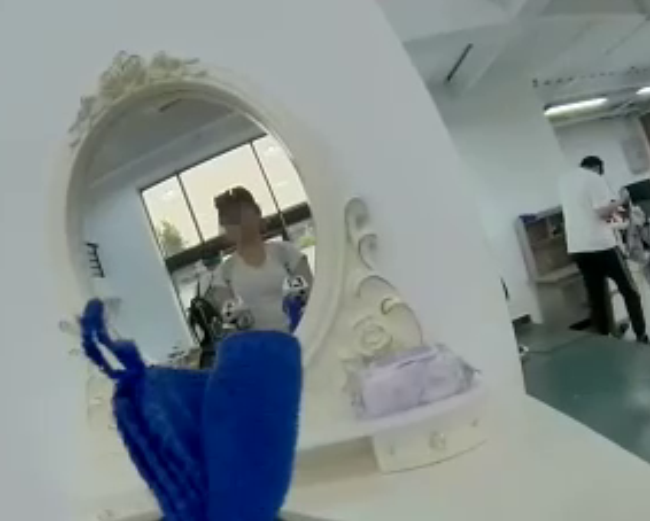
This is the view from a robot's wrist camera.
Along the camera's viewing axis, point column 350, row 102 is 61.8 cm out.
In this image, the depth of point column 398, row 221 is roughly 59.7 cm.
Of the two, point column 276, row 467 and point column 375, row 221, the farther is point column 375, row 221.
